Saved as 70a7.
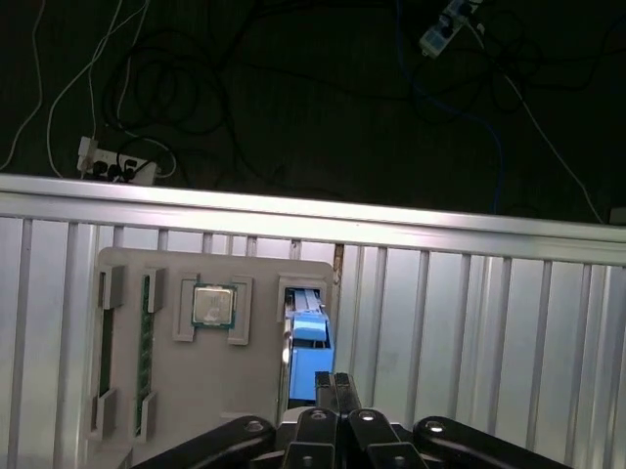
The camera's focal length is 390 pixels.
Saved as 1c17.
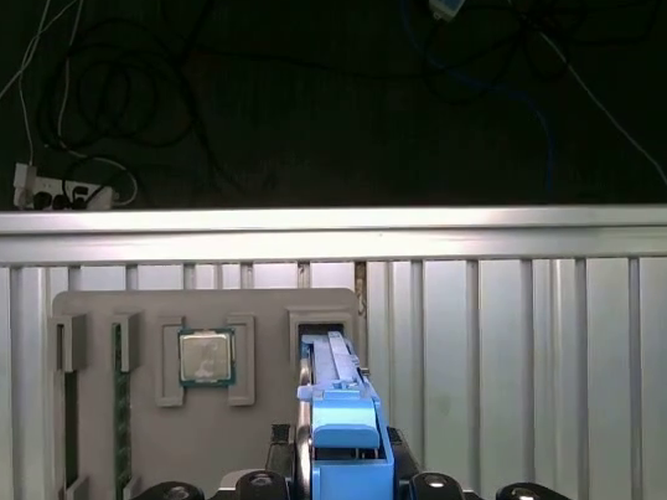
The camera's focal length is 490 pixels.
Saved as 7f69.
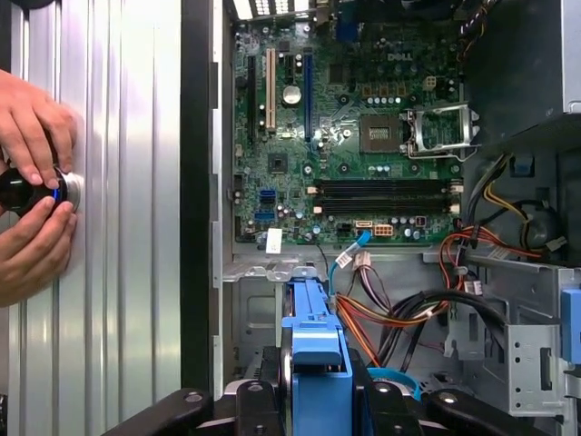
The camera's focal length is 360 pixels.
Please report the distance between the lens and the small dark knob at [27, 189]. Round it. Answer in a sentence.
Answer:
It's 37 cm away.
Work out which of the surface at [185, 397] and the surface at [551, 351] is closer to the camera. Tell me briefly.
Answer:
Looks like the surface at [185, 397].
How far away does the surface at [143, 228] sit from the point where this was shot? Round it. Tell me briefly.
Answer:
Somewhere near 42 cm.
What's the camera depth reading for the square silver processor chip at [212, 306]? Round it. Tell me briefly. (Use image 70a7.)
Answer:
33 cm.
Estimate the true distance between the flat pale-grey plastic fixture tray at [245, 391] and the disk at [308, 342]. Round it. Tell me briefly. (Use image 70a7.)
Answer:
About 18 cm apart.
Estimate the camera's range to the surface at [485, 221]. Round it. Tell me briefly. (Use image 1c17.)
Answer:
36 cm or so.
